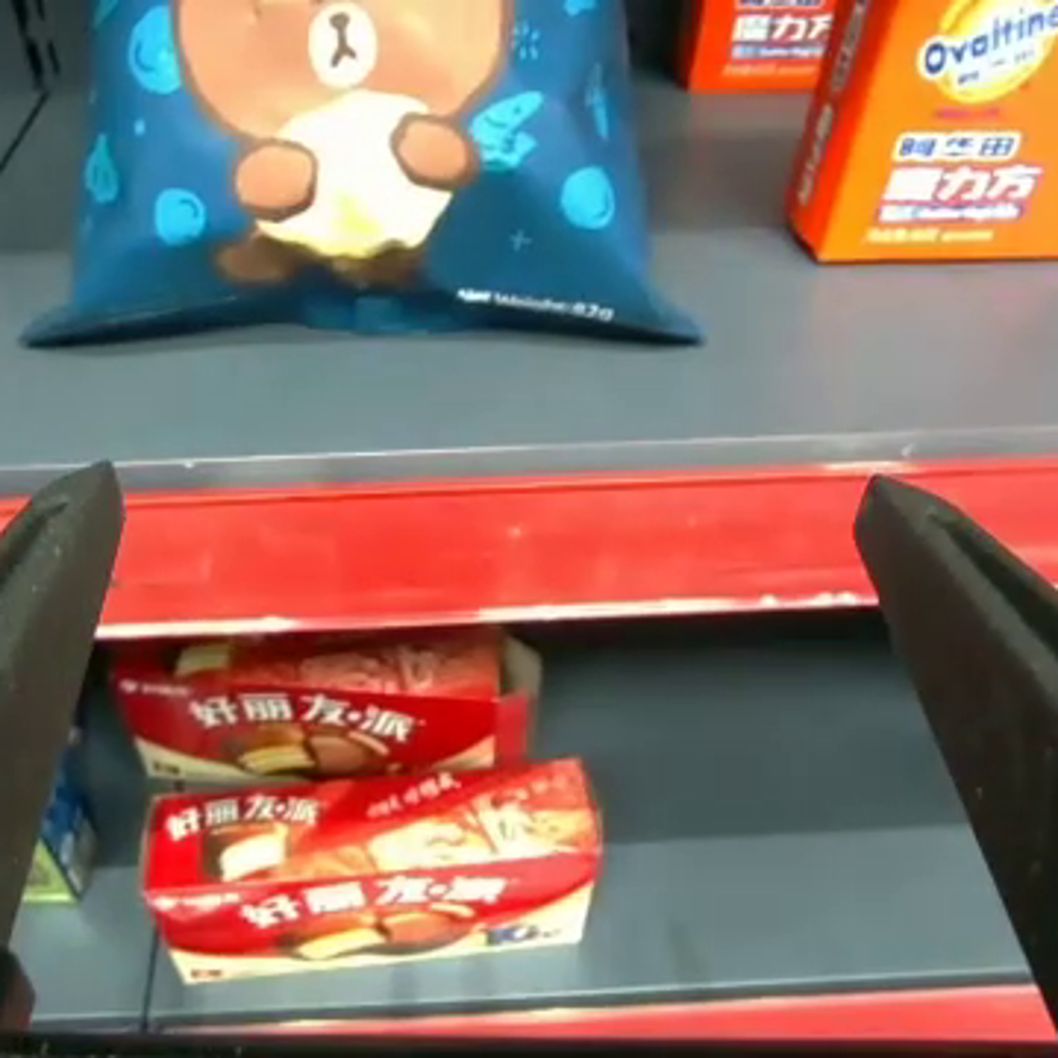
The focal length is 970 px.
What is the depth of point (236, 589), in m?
0.27
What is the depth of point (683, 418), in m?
0.27
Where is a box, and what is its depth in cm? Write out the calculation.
Position in the image: (351, 871)
Edges: (145, 892), (598, 851)
Apparent span = sqrt((598 - 145)**2 + (892 - 851)**2) = 455 px
Real span ~ 23.7 cm
Distance from the camera = focal length * real span / apparent span = 970 * 23.7 / 455 = 50.5 cm
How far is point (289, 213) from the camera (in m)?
0.26
